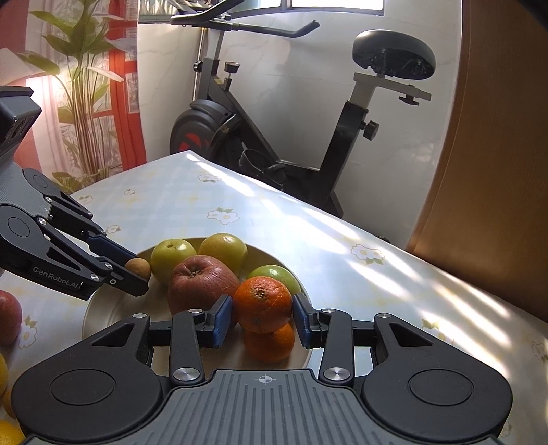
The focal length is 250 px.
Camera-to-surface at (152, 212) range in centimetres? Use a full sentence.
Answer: The depth of the surface at (152, 212) is 36.4 centimeters.
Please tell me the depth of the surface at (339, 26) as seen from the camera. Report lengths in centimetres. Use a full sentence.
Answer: The distance between the lens and the surface at (339, 26) is 67.2 centimeters.
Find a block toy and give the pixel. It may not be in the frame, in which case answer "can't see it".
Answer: can't see it
